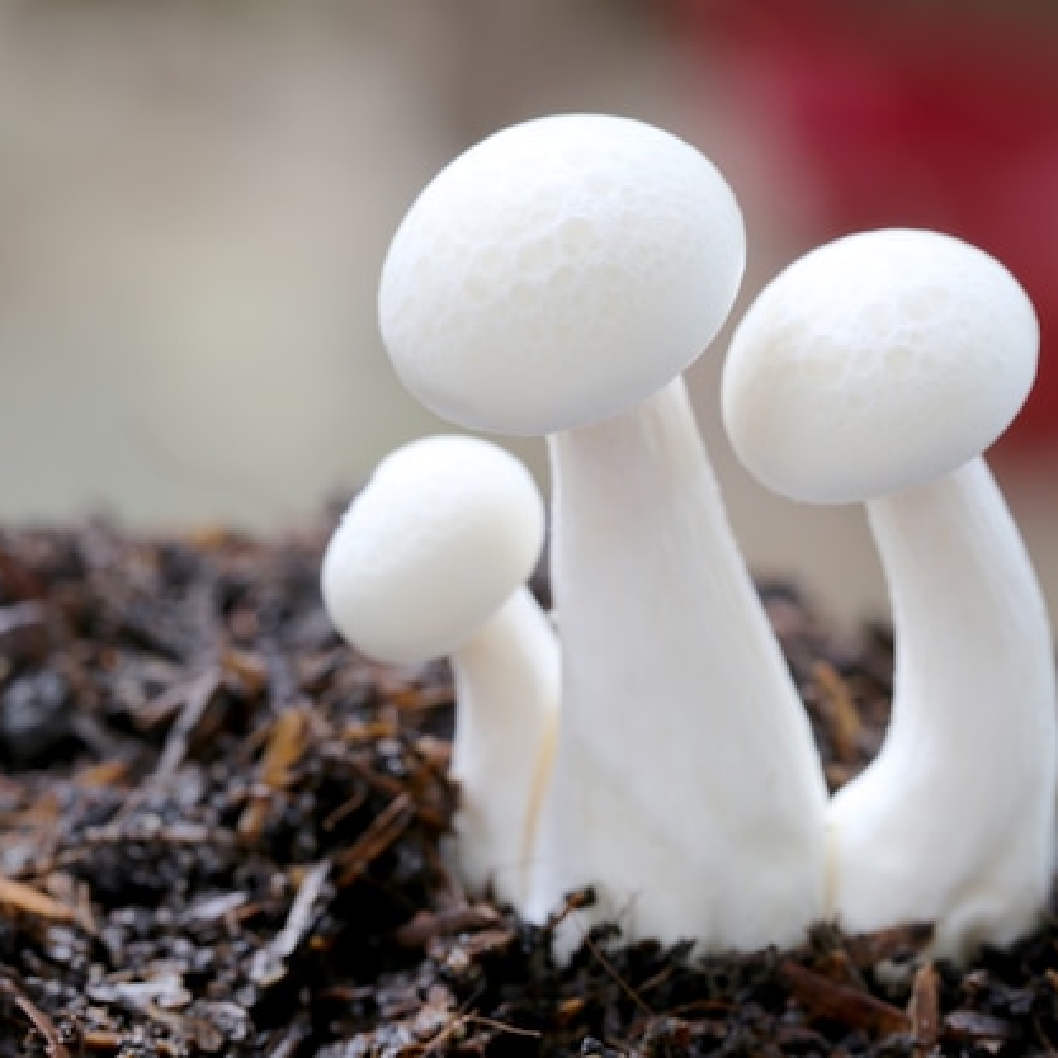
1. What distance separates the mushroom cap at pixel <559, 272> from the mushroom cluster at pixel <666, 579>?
About 30 mm
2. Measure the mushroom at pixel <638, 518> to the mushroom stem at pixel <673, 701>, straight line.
About 14 mm
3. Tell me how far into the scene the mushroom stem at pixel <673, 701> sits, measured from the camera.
About 181 mm
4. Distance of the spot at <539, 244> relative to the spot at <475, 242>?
About 4 mm
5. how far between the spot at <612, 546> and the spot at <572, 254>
About 28 mm
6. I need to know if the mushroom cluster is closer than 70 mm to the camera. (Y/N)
N
